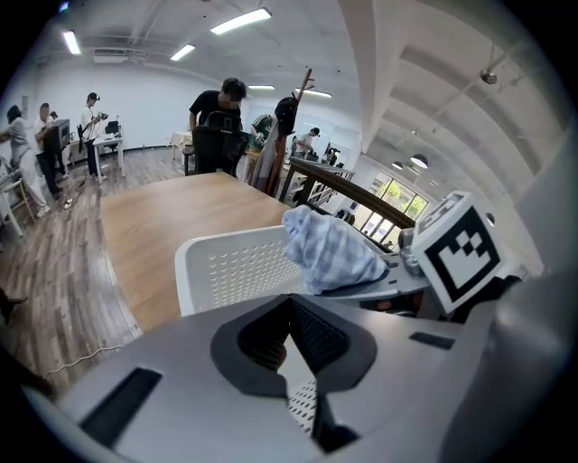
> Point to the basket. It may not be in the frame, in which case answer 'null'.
(236, 270)
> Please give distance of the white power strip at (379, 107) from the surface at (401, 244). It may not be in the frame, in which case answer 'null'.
null
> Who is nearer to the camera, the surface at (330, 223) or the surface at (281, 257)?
For the surface at (330, 223) versus the surface at (281, 257), closer to the camera is the surface at (330, 223).
